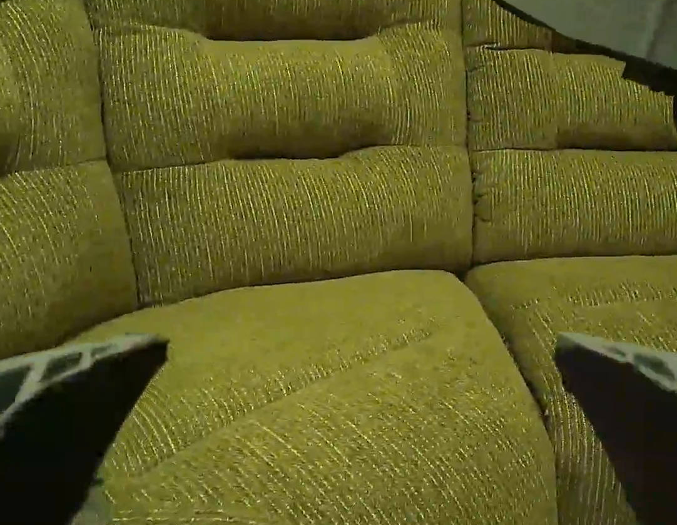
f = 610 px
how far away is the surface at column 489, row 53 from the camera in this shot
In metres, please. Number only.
1.102

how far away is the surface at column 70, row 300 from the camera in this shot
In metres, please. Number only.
0.761

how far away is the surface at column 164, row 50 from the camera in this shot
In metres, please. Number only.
0.883

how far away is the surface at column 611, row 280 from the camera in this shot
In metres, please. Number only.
0.918

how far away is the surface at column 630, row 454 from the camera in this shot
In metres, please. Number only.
0.092

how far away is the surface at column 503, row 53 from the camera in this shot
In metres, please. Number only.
1.100

